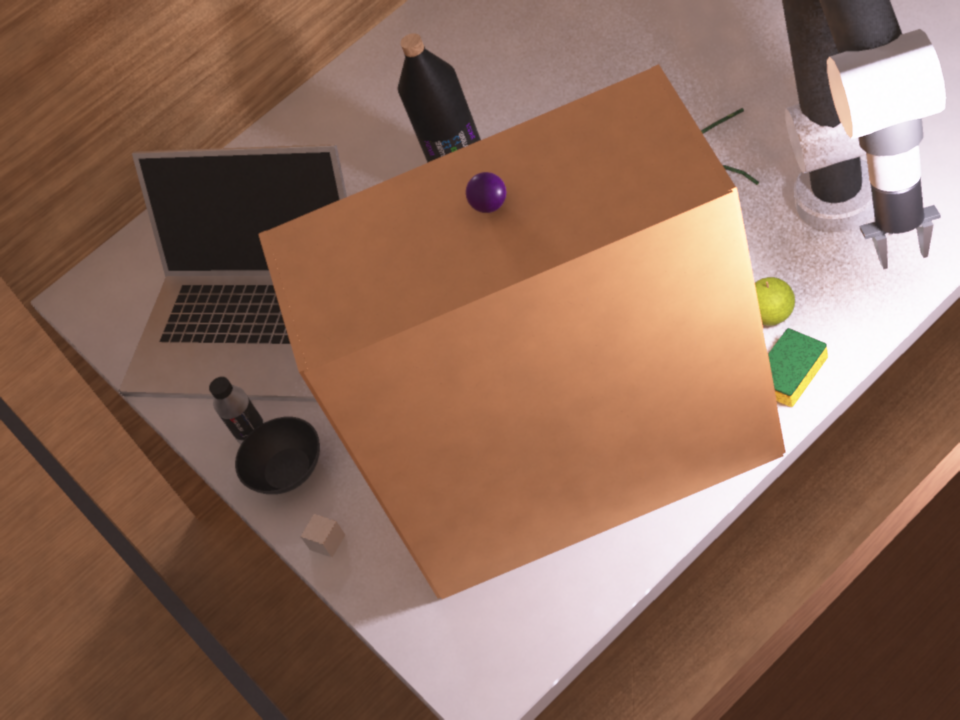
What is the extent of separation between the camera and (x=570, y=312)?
5.059 feet

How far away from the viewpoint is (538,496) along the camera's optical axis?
176.8 cm

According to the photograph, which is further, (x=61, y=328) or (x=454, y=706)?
(x=61, y=328)

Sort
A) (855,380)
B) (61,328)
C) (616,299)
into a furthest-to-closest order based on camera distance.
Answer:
(61,328)
(855,380)
(616,299)

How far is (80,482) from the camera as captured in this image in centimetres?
309.1

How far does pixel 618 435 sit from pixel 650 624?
0.92 metres

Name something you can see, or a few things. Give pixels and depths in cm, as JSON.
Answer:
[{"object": "cube", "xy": [323, 535], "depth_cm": 193.3}, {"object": "bowl", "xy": [278, 455], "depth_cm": 207.5}]

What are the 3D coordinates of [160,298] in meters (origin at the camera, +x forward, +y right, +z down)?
(2.316, -0.502, -0.097)

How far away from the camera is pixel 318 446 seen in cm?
201.8

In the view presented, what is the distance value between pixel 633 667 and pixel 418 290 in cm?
120.7

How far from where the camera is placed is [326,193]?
2.18 meters

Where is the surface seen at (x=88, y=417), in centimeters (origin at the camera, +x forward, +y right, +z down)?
(319.6, -85.0, 12.5)

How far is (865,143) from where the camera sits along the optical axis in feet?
5.28

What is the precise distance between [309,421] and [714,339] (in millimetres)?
690

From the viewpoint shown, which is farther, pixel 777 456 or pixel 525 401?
pixel 777 456

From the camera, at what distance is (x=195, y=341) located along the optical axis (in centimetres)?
223.8

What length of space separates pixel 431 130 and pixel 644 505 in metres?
0.65

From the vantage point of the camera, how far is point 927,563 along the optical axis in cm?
157.1
